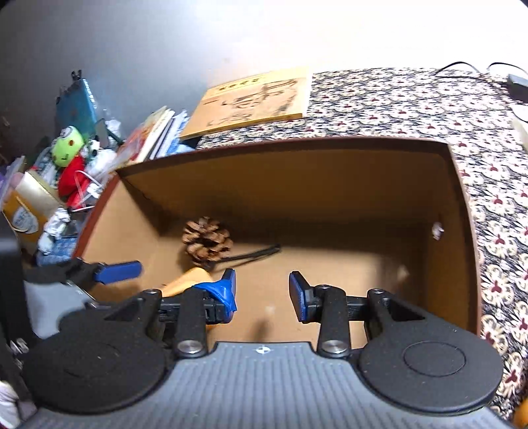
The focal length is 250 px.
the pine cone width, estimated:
1.8 inches
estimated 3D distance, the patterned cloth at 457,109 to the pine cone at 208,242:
15.7 inches
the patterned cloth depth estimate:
10.3 inches
